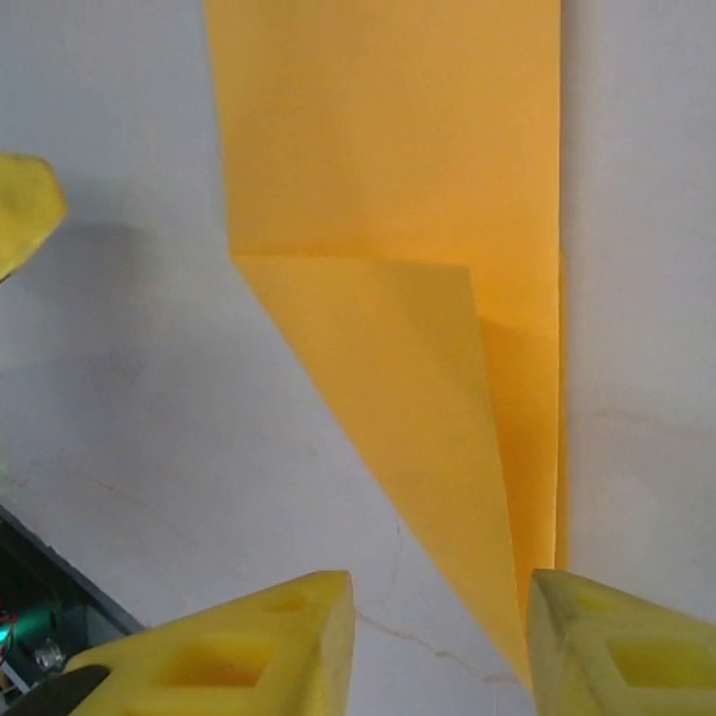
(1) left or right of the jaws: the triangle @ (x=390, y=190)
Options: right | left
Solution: left
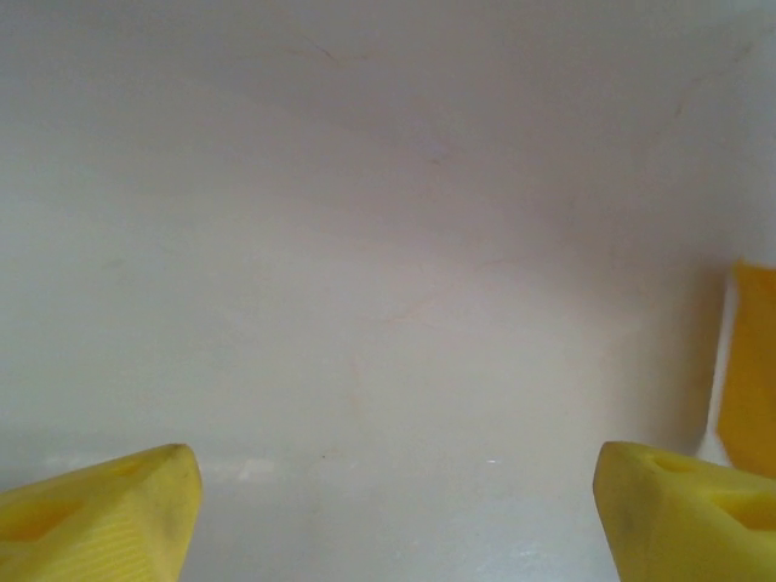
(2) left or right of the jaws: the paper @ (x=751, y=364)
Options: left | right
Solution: right
